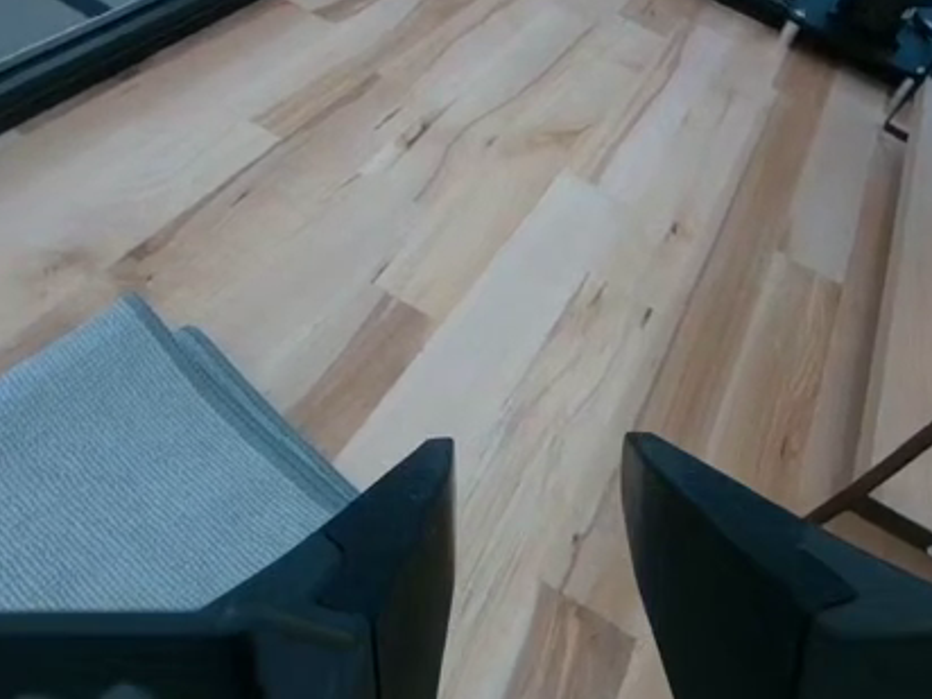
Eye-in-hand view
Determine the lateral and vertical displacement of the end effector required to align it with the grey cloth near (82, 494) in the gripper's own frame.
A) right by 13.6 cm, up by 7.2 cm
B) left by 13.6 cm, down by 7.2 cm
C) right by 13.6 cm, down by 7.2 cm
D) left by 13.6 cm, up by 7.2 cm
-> B)
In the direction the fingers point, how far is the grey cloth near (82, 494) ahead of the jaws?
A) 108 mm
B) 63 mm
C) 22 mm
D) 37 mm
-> A)
